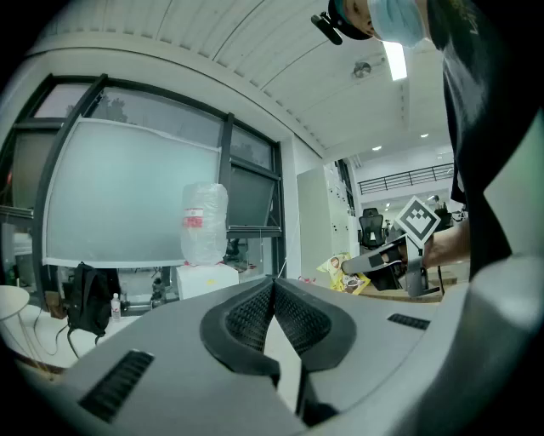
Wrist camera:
(1) quick q: the spot at (237, 154) under 10 feet from the cam? Return a boolean.
Solution: True
(2) camera to the spot at (339, 209) longer than camera to the spot at (172, 282)? Return a boolean.
Solution: True
(3) How far off is the spot at (261, 192) from whoever took this picture?
Solution: ~6.2 feet
(4) Let me know the depth of the spot at (210, 165).
Solution: ~4.4 feet
(5) farther from camera: the spot at (188, 191) or the spot at (230, 219)?
Solution: The spot at (230, 219)
